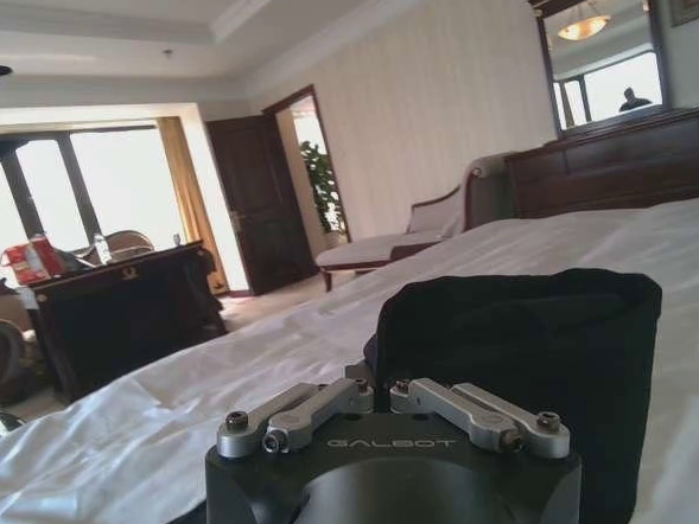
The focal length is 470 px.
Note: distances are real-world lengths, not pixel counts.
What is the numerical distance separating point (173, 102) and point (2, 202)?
1.827 m

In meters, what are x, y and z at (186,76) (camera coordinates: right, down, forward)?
(-1.673, -1.912, 4.792)

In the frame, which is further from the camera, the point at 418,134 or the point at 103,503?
the point at 418,134

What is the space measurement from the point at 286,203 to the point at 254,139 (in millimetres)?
809

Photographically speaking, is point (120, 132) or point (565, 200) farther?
point (120, 132)

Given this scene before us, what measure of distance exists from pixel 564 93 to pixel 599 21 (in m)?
0.459

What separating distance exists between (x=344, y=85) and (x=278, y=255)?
201.7 centimetres

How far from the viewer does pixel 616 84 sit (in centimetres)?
299.9

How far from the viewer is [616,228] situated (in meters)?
1.181

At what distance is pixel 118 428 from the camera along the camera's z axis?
0.690 meters

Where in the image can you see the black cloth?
(538, 345)

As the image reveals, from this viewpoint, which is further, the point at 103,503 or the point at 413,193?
the point at 413,193

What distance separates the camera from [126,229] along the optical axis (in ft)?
16.359

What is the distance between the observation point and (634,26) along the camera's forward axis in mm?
2856

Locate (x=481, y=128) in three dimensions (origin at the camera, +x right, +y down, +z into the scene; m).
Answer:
(1.054, -1.067, 3.715)

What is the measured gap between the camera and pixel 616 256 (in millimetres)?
916

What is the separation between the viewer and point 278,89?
512.7 centimetres

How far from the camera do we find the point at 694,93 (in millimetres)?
2767
